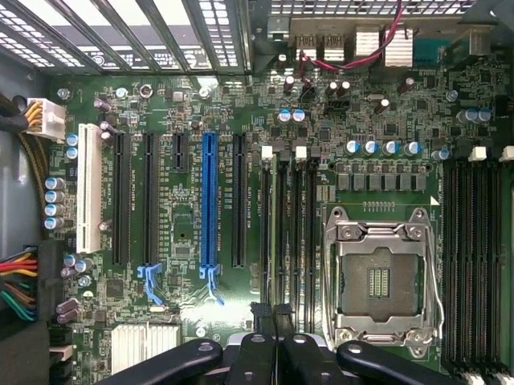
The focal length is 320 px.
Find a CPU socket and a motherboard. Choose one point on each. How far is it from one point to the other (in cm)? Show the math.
CPU socket: at (381, 296), depth ≈ 21.4 cm
Motherboard: at (329, 196), depth ≈ 21.7 cm
Gap in the image plane ≈ 7.6 cm
Depth gap = 21.7 - 21.4 = 0.3 cm
Distance = sqrt(gap in the image plane^2 + depth gap^2) = sqrt(7.6^2 + 0.3^2) = 7.6 cm
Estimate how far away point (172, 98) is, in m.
0.221
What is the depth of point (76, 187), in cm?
22.1
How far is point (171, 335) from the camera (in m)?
0.212
